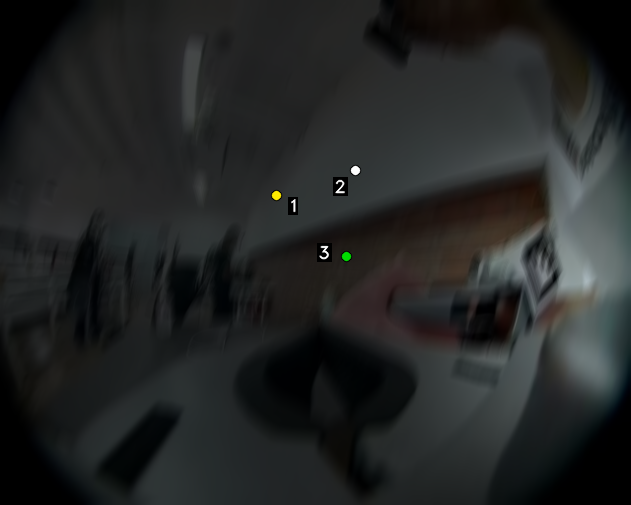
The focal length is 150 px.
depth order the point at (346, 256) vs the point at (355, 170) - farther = The point at (346, 256).
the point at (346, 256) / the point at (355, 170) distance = 59 cm.
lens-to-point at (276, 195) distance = 230 cm.
